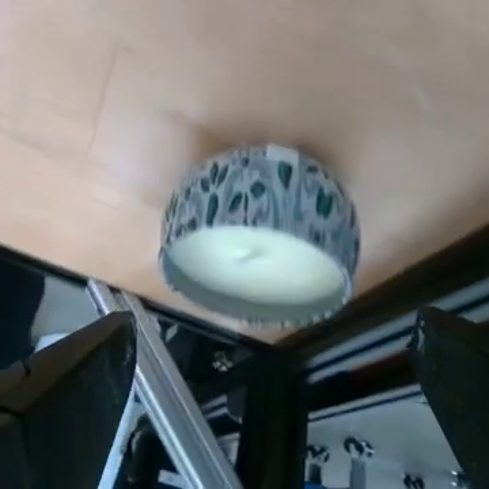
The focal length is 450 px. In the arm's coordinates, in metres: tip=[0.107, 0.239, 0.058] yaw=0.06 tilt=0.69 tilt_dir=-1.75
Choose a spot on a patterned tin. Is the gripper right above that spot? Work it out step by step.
Patterned tin: pixel (257, 245)
Spot straight below the gripper: (284, 247)
Offset right in the picture ~ -0.008 m
Offset up in the picture ~ -0.002 m
Picture right, in the arm's axes = (cos(yaw), sin(yaw)) = (cos(0.06), sin(0.06)) = (0.998, 0.060)
Picture up, in the arm's axes = (-sin(yaw), cos(yaw)) = (-0.060, 0.998)
Move = offset right * picture right + offset up * picture up = -0.008 * (0.998, 0.060) + (-0.002) * (-0.060, 0.998) = (-0.008, -0.002) m
Goal = tip + move = (0.107, 0.239) + (-0.008, -0.002) = (0.099, 0.237) m
Distance to move = sqrt((-0.008)**2 + (-0.002)**2) = 0.008 m
Lined up (within 0.02 m)? 0.008 < 0.02, so yes
